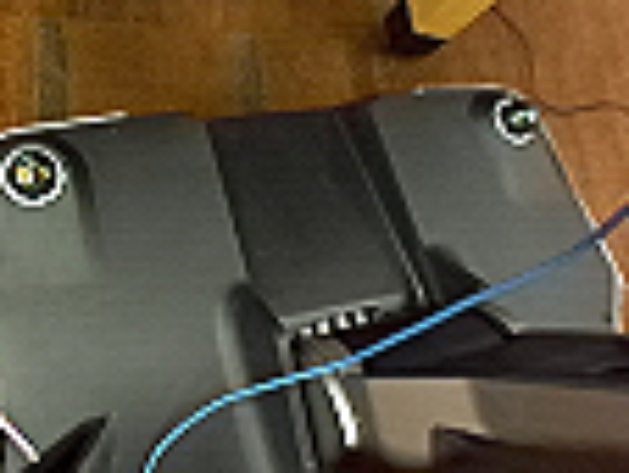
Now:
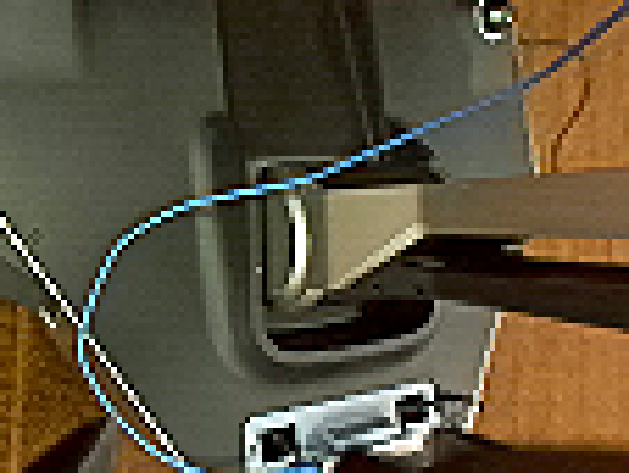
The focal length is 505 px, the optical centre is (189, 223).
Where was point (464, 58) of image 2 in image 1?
[495, 168]
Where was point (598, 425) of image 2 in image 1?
out of view
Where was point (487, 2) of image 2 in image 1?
[503, 108]
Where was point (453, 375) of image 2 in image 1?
out of view
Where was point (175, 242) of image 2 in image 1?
[214, 441]
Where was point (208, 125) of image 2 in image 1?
[231, 298]
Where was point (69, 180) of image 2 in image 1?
[94, 387]
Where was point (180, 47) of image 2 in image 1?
[190, 226]
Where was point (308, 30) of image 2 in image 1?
[321, 173]
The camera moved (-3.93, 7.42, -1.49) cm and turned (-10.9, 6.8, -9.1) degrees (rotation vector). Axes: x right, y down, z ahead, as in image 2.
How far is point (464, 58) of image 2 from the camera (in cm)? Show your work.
Same point in image 1: (495, 168)
Lens distortion: small
Corrected for the turn = (495, 168) rotated by (10.9, -6.8, 9.1) degrees = (438, 118)
Disparity in y = 118 - 58 = 60 px
Pixels from centre = 118 - 223 = -105 px
Depth = (focal length * move down - pixels from centre * move ahead) / disparity = (505 * 7.42 - (-105) * (-1.49)) / 60 = (3747.1 - 156.45) / 60 = 3590.65 / 60 = 59.8 cm
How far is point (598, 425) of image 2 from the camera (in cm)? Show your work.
Same point in image 1: out of view, so can't triangulate
Depth by eye ≈ 109.6 cm
